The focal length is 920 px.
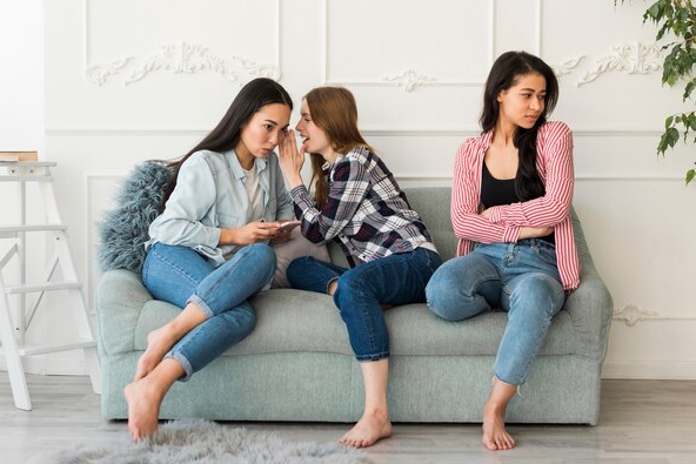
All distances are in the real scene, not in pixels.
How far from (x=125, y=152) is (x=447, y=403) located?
1.73 metres

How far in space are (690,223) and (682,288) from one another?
268mm

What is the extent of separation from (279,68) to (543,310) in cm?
159

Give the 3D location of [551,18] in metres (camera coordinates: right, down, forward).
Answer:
(0.83, -0.87, 3.74)

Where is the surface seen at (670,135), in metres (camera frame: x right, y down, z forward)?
(1.21, -0.36, 3.46)

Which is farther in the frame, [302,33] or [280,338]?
[302,33]

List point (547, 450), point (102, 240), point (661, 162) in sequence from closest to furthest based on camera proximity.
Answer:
point (547, 450) → point (102, 240) → point (661, 162)

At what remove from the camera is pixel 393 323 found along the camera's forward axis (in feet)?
9.48

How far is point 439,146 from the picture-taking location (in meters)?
3.78

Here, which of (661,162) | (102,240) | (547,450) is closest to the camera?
(547,450)

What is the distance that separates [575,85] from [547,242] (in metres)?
0.96

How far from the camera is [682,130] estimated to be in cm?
378

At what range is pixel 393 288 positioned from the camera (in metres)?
2.93

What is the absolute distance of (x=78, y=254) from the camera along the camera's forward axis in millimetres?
3804

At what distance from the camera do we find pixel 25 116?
12.7 feet

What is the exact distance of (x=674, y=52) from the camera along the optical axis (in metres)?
3.46

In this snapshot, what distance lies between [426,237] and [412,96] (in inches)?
33.3

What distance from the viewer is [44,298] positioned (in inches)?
152

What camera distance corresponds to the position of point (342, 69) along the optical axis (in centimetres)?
376

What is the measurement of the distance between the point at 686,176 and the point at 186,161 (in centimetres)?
198

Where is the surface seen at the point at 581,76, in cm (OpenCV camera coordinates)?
(95, -63, 375)

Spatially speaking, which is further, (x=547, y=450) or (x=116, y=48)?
(x=116, y=48)

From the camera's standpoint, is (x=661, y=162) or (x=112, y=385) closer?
(x=112, y=385)
